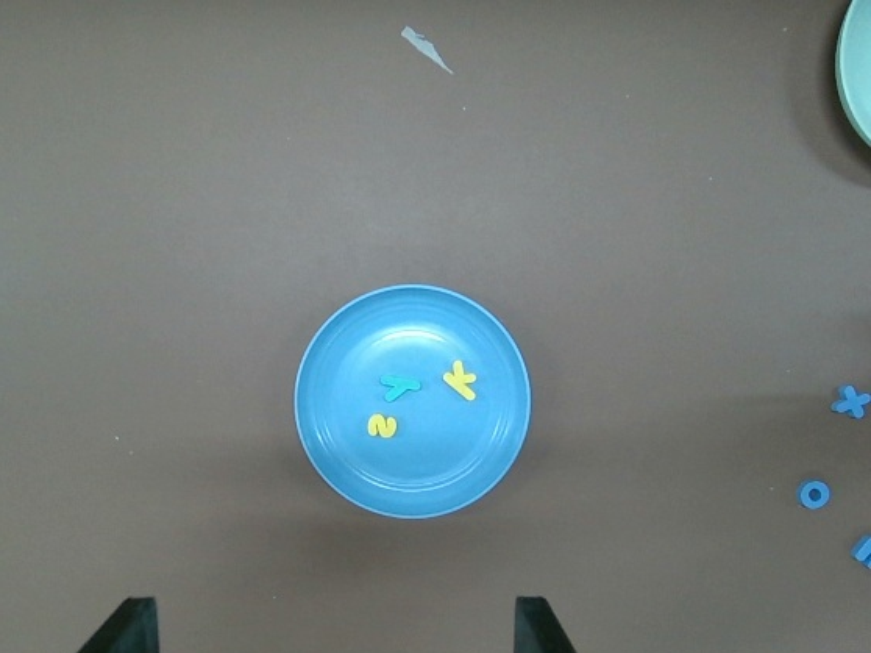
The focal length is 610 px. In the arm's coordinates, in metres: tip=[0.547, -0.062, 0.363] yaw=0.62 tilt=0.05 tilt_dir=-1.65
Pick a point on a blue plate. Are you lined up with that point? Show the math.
Blue plate: pixel (411, 386)
Going straight down, the gripper lands at: (379, 399)
Error right in the picture ≈ 0.027 m
Error up in the picture ≈ 0.010 m
Picture right, in the arm's axes = (cos(yaw), sin(yaw)) = (cos(0.62), sin(0.62)) = (0.814, 0.581)
Picture up, in the arm's axes = (-sin(yaw), cos(yaw)) = (-0.581, 0.814)
Move = error right × picture right + error up × picture up = 0.027 × (0.814, 0.581) + 0.010 × (-0.581, 0.814) = (0.016, 0.024) m
Target = tip + move = (0.547, -0.062) + (0.016, 0.024) = (0.563, -0.038) m
Distance to move = √(0.016² + 0.024²) = 0.029 m
Lined up (within 0.02 m)? 0.029 ≥ 0.02, so no
